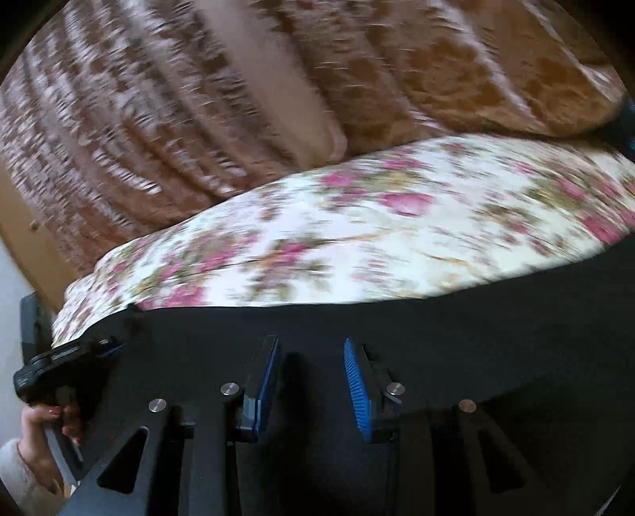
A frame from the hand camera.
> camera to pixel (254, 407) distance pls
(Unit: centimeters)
about 7.0cm
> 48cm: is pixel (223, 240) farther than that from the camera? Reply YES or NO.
NO
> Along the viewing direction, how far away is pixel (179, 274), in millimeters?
about 307mm
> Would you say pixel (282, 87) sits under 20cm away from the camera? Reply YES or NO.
NO
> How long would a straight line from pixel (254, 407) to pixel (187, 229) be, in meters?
about 0.465m
